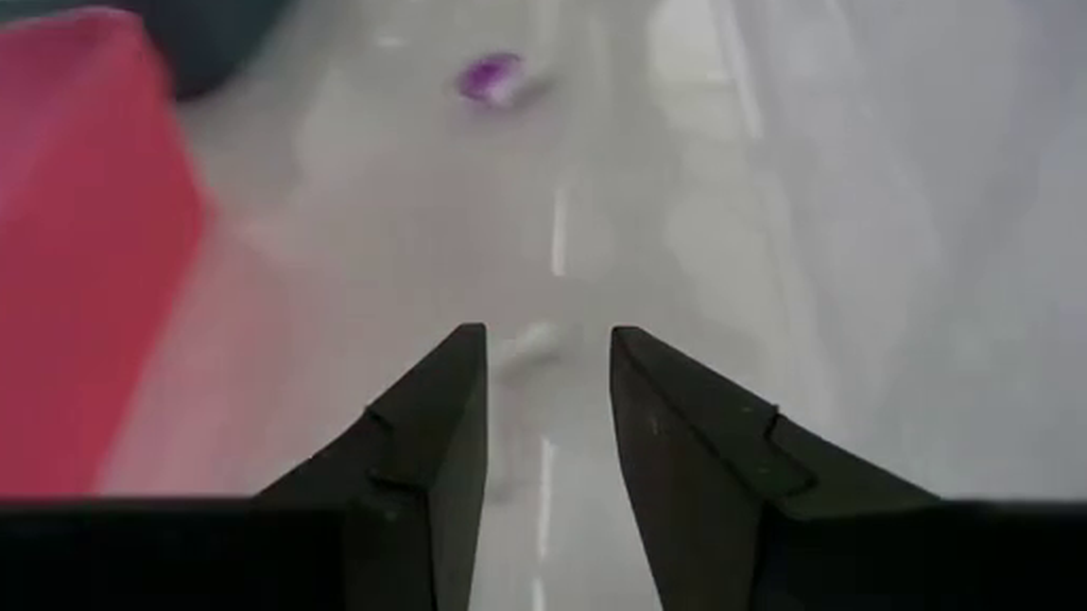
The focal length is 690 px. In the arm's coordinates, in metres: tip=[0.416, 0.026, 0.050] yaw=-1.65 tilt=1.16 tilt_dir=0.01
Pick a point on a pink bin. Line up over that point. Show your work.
Pink bin: pixel (3, 206)
Going straight down, the gripper lands at: (584, 497)
Gap right in the image ≈ -0.112 m
Gap up in the image ≈ 0.042 m
Image right, in the arm's axes = (cos(yaw), sin(yaw)) = (cos(-1.65), sin(-1.65)) = (-0.079, -0.997)
Image up, in the arm's axes = (-sin(yaw), cos(yaw)) = (0.997, -0.079)
Move = gap right · image right + gap up · image up = -0.112 · (-0.079, -0.997) + 0.042 · (0.997, -0.079) = (0.051, 0.108) m
Goal = tip + move = (0.416, 0.026) + (0.051, 0.108) = (0.467, 0.134) m
Length of the move = √(0.051² + 0.108²) = 0.119 m
Lined up before moving (within 0.02 m)? 0.119 ≥ 0.02, so no
